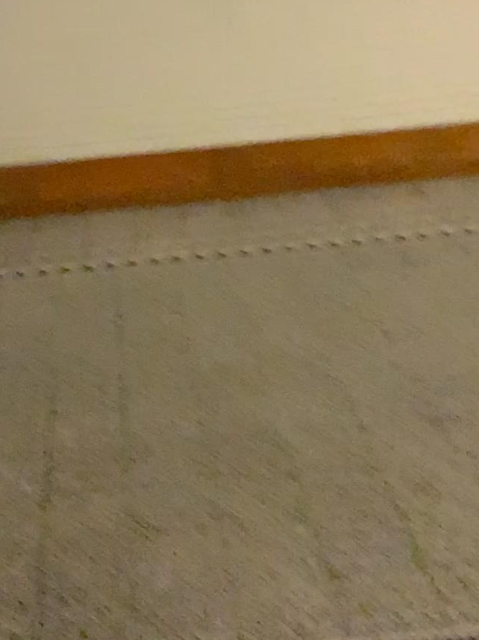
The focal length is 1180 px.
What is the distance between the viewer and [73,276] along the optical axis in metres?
4.19

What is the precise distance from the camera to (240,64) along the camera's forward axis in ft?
15.0

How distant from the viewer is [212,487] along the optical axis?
2884mm

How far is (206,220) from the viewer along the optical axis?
4.63m

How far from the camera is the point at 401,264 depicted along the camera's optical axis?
4.12 metres

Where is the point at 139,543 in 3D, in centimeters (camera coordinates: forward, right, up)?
(268, -22, -50)

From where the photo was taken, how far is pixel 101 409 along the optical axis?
3279mm

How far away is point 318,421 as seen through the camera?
3164 millimetres

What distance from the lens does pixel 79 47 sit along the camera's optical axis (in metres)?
4.47

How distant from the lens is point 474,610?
242cm

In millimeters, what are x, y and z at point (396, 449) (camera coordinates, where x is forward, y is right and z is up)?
(3010, 388, -318)

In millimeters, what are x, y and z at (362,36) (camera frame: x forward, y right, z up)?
(4572, 481, 1103)
